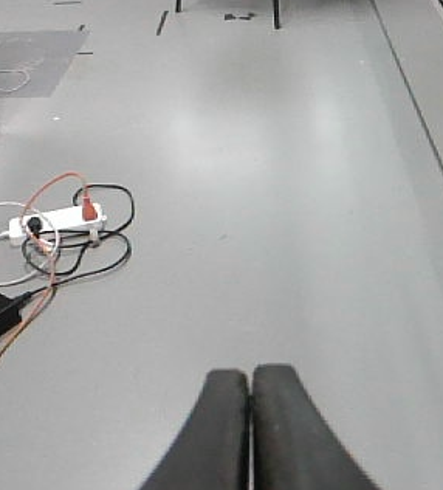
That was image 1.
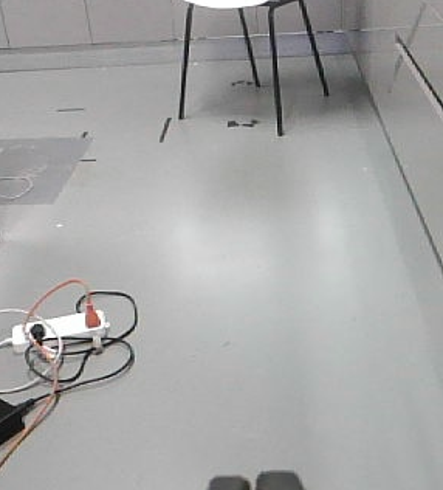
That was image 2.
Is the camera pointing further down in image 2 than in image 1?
no
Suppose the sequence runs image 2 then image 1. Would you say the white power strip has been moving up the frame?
yes
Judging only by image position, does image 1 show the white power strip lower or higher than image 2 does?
higher
